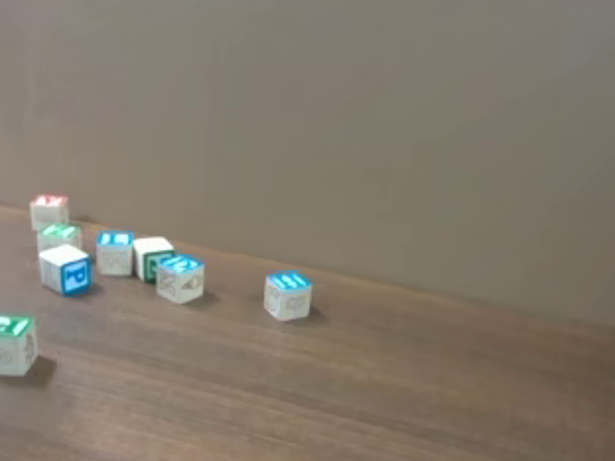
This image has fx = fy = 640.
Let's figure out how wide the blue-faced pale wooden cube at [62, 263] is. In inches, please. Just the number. 1.6
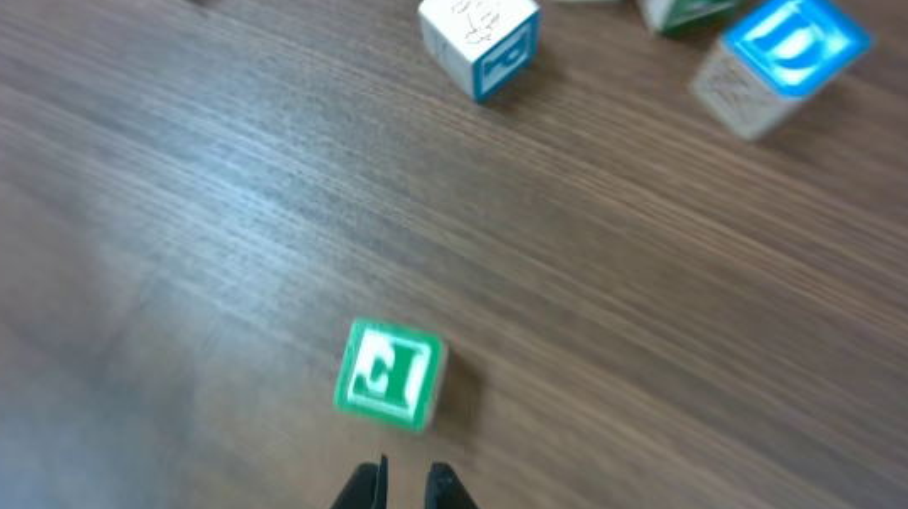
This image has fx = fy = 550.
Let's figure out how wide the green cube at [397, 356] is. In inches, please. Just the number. 1.2
